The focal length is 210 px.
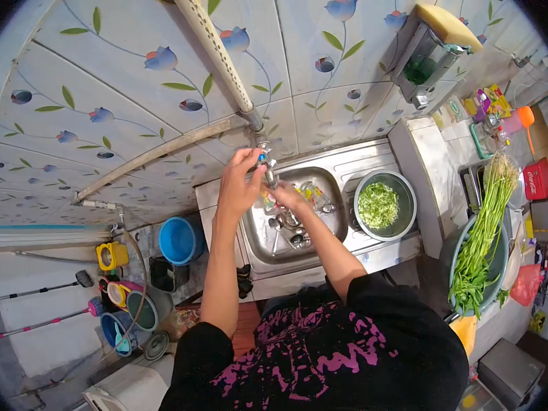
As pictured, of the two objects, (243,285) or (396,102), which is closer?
(396,102)

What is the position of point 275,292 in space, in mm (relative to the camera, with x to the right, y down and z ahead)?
(6, 311, 706)

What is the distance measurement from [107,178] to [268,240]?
63.9 centimetres

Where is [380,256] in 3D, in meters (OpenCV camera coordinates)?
(0.398, 0.185, 0.695)

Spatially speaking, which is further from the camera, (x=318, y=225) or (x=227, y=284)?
(x=318, y=225)

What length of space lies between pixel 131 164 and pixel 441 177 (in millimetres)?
920

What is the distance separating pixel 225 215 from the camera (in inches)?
14.67

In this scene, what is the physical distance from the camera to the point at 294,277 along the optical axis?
0.736 meters

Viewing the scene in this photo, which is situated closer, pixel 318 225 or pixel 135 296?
pixel 318 225

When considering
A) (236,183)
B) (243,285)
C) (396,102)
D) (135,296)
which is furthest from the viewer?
(135,296)

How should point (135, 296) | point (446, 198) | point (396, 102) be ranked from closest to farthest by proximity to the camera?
point (396, 102)
point (446, 198)
point (135, 296)

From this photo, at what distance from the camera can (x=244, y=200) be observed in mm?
386

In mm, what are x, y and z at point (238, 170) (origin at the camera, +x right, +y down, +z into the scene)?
(-65, -65, 379)

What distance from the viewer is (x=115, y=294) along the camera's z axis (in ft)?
4.590

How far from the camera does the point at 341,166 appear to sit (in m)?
0.757

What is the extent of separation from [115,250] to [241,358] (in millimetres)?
1773

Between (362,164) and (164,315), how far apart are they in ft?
6.121

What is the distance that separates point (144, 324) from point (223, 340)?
1022mm

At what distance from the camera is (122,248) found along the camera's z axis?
60.73 inches

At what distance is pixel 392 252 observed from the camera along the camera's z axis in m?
0.686

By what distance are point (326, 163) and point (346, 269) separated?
473 mm

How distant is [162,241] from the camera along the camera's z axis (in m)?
1.262

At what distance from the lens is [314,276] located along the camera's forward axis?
0.748m
